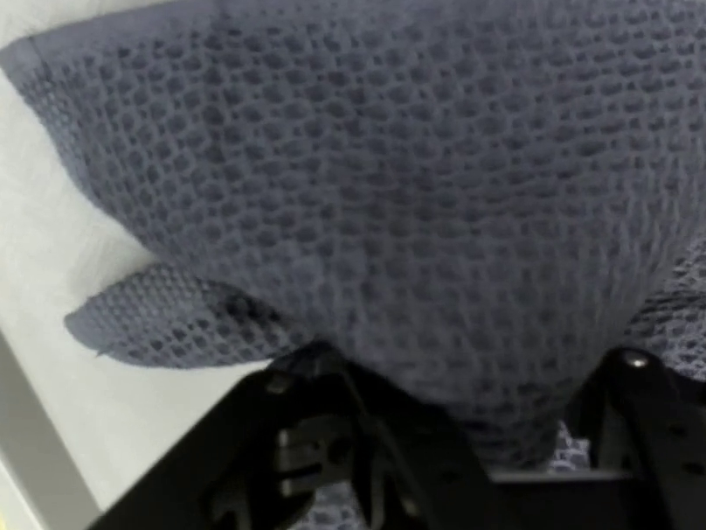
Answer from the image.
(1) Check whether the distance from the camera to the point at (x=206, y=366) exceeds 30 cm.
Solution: no
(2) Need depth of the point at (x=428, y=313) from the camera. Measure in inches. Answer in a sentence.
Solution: Relative to the camera, the point at (x=428, y=313) sits at a depth of 4.4 in.
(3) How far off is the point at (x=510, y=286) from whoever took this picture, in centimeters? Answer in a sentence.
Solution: The depth of the point at (x=510, y=286) is 11.3 cm.
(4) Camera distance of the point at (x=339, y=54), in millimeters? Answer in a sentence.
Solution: The point at (x=339, y=54) is at a depth of 136 mm.
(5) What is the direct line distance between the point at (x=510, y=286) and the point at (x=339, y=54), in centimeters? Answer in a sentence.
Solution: A string stretched from the point at (x=510, y=286) to the point at (x=339, y=54) would measure 6.2 cm.
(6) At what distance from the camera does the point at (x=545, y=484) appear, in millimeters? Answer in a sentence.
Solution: Seen from the camera, the point at (x=545, y=484) lies at a depth of 92 mm.
